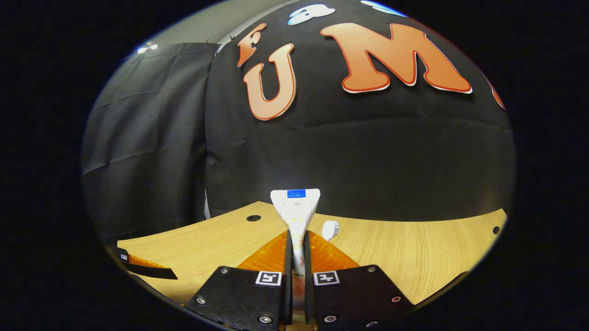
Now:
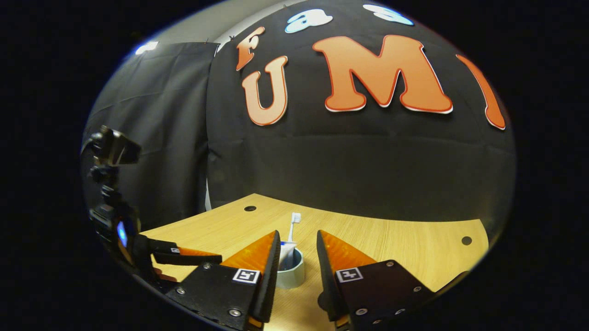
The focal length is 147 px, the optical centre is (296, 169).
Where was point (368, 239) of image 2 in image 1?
[404, 246]
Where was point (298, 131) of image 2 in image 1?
[311, 121]
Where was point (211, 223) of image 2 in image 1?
[208, 234]
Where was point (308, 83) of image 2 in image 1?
[318, 67]
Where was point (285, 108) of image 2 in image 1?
[293, 96]
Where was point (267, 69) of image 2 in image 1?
[271, 59]
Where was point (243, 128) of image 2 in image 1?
[245, 127]
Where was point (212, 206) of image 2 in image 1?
[211, 214]
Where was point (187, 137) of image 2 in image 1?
[183, 137]
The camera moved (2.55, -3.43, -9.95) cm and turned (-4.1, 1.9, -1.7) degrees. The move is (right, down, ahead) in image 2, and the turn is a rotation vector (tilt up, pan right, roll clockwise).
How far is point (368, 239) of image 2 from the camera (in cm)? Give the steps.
Same point in image 1: (404, 246)
Lens distortion: too large to triangulate
Estimated depth ≈ 32.7 cm
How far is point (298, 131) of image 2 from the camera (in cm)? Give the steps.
Same point in image 1: (311, 121)
Lens distortion: too large to triangulate
Estimated depth ≈ 47.7 cm
